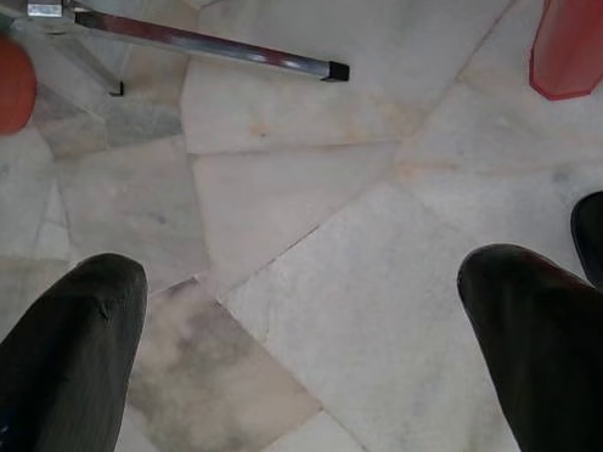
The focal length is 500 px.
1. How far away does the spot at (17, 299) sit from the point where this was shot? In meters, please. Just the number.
0.961
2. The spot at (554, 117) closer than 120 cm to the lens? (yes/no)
yes
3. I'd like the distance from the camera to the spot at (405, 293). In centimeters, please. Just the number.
65.0
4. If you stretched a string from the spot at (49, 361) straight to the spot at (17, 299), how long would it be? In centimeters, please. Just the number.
106.1
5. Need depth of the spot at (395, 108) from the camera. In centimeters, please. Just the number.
64.4
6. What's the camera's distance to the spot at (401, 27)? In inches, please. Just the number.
25.0
